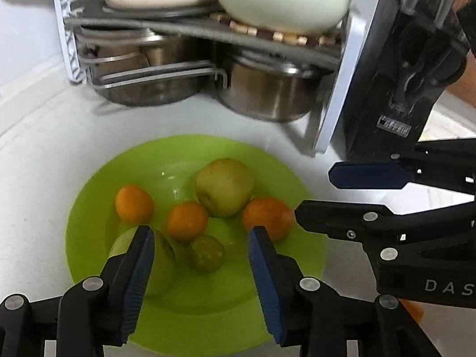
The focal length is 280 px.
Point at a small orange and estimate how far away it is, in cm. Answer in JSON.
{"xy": [133, 201], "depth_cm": 21.9}
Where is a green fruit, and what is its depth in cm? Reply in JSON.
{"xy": [225, 183], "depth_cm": 21.8}
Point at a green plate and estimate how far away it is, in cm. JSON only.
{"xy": [207, 316], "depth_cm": 17.2}
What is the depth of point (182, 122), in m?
0.353
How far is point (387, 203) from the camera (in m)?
0.261
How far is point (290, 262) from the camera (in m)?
0.091
